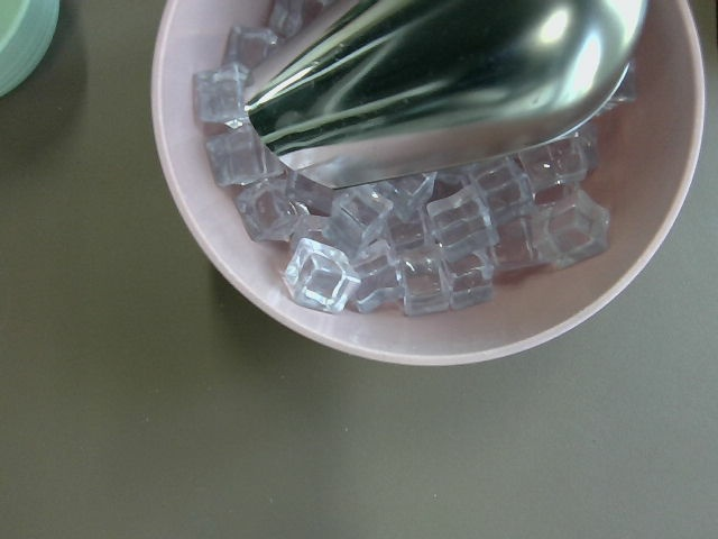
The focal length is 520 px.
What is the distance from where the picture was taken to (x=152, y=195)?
284mm

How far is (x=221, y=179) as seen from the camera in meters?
0.224

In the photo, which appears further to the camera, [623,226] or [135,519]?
[135,519]

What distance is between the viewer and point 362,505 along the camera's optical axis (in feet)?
0.910

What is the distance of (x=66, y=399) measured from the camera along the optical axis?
0.915ft

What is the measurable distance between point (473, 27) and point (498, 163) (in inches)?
2.51

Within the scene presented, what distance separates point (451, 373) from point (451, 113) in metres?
0.146

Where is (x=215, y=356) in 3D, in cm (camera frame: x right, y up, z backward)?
(-7.8, -4.8, -28.0)

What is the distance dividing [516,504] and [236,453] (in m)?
0.153

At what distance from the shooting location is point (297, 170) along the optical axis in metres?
0.212

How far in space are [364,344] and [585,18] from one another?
133mm

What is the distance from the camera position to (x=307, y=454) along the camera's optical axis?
10.96 inches

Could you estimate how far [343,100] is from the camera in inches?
7.59

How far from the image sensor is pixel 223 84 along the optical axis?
207 millimetres

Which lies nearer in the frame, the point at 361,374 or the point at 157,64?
the point at 157,64

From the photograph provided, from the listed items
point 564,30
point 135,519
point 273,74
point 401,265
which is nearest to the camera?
point 564,30

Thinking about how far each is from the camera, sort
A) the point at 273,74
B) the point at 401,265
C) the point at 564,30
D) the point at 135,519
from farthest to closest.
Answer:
the point at 135,519 → the point at 401,265 → the point at 273,74 → the point at 564,30

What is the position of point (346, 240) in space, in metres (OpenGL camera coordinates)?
(-0.006, 0.012, -0.225)

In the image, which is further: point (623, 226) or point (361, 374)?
point (361, 374)

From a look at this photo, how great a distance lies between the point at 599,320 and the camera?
0.282 metres

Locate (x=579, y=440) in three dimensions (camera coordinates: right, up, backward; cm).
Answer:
(11.8, -9.3, -27.9)

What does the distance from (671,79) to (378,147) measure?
0.116m

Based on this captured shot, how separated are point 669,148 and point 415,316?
0.397ft
